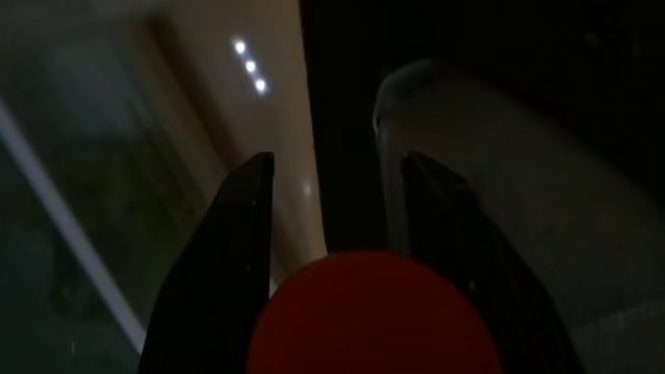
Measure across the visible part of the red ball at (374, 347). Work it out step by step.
Physical size ≈ 2.9 cm
Edges: (250, 347), (494, 347)
Size in the image = 494 − 250 = 244 px
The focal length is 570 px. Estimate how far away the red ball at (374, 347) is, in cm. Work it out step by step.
Depth = focal length × physical size ÷ size in the image = 570 × 2.9 ÷ 244 = 6.8 cm
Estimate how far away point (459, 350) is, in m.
0.065
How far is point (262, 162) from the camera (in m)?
0.106
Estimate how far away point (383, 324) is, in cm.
6.7
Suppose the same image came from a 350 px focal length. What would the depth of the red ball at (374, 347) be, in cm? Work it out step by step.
Depth = focal length × physical size ÷ size in the image = 350 × 2.9 ÷ 244 = 4.2 cm
